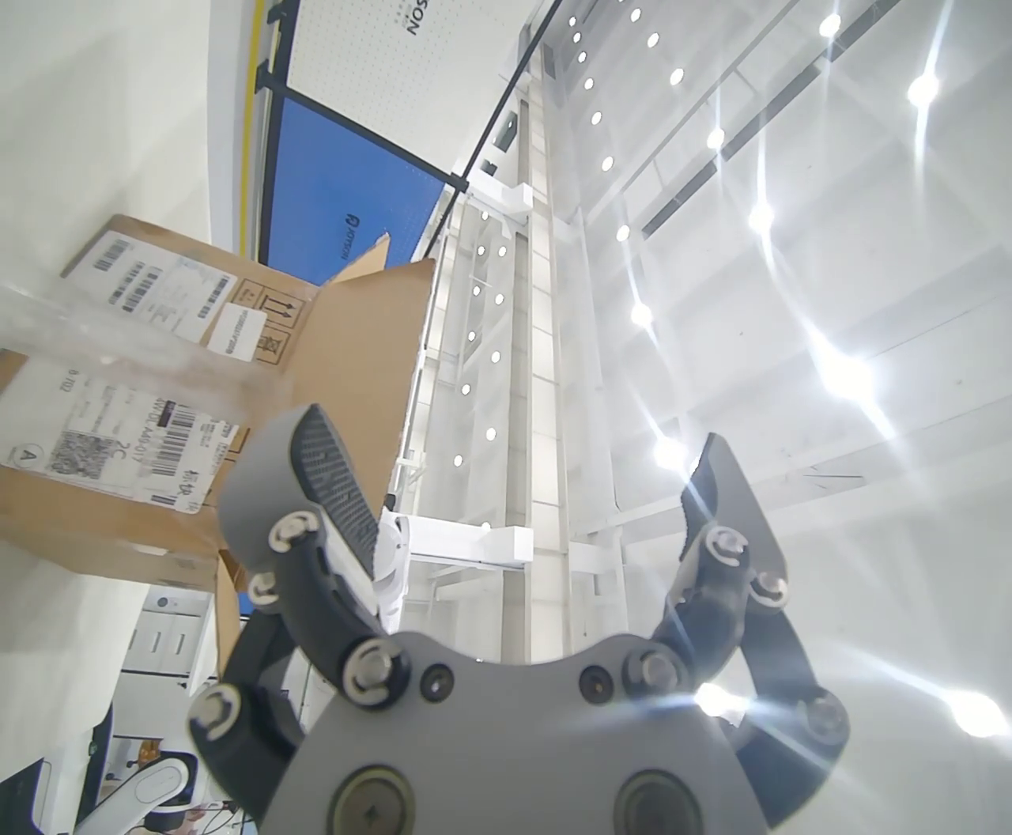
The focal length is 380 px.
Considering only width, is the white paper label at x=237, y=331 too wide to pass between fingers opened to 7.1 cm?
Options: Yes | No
No
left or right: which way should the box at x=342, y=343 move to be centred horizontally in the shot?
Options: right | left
right
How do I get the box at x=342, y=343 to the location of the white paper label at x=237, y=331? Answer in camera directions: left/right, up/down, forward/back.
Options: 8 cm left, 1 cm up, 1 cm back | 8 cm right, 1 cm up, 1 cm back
8 cm left, 1 cm up, 1 cm back
